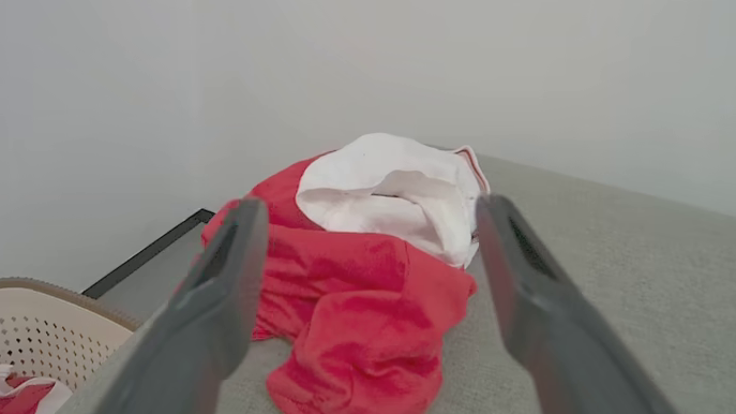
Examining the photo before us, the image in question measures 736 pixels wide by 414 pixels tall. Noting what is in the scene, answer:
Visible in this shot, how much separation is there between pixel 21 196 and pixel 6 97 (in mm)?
132

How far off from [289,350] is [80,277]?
60.7cm

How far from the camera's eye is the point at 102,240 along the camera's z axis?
31.75 inches

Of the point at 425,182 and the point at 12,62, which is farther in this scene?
the point at 12,62

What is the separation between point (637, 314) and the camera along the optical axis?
1.117 ft

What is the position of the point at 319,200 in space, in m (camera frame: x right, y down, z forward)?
(-0.028, -0.005, 0.307)

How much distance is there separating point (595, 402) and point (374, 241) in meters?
0.215

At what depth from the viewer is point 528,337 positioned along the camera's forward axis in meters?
0.080

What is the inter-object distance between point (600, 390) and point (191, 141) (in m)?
0.934

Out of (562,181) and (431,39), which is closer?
(562,181)

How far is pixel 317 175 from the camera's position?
312 mm

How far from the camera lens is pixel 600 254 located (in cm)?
39.2

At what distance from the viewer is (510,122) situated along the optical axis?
0.700m

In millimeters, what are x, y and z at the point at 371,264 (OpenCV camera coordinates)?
(1, 29, 277)

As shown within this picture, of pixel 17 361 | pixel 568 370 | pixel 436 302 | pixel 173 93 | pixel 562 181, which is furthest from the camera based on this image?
pixel 173 93

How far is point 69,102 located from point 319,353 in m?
0.585

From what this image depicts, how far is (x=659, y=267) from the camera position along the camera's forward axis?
1.247ft

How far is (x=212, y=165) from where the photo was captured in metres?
0.933

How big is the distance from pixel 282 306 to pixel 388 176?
0.099 m

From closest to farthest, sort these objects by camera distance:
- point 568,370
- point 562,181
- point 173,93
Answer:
1. point 568,370
2. point 562,181
3. point 173,93

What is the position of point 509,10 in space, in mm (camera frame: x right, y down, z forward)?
(175, -244, 626)

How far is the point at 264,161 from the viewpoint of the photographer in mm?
882

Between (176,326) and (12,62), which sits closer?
(176,326)
